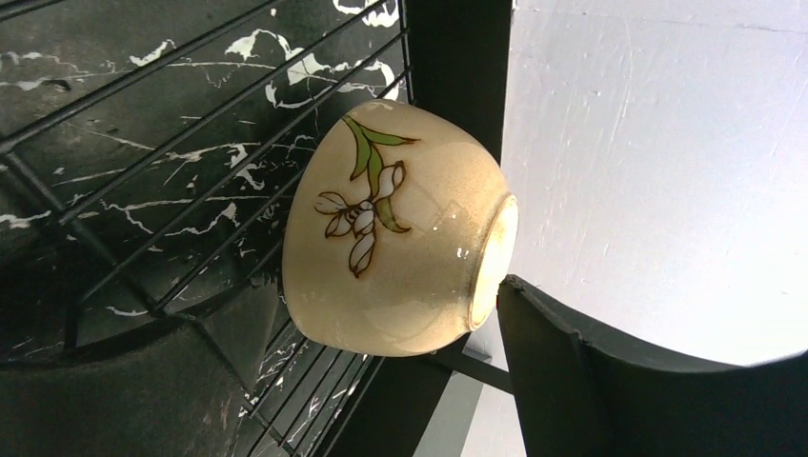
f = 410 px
The distance separating the beige bowl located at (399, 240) from the fingertips is 18 mm.
